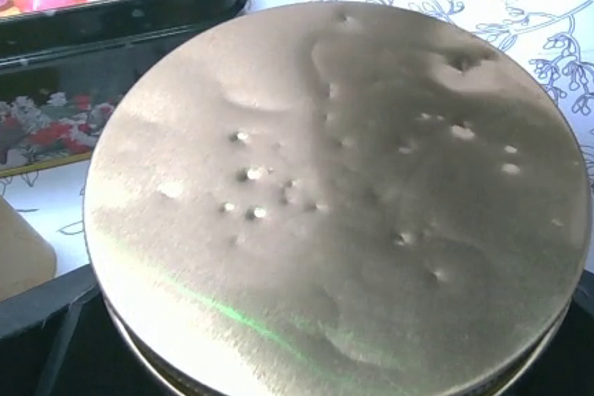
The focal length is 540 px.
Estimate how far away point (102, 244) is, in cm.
7.8
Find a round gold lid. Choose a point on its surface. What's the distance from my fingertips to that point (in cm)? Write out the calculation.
Where the fingertips would meet: pixel (338, 235), depth ≈ 14.9 cm
Round gold lid: pixel (337, 193), depth ≈ 8.4 cm
Ahead = object depth − fingertip depth = 8.4 − 14.9 = -6.5 cm
Right of the fingertips ≈ 0.0 cm
Down from the fingertips ≈ -1.4 cm
Straight-line distance = √(ahead² + right² + down²) = √((-6.5)² + 0.0² + (-1.4)²) = 6.6 cm
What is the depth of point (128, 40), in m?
0.135
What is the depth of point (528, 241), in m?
0.080
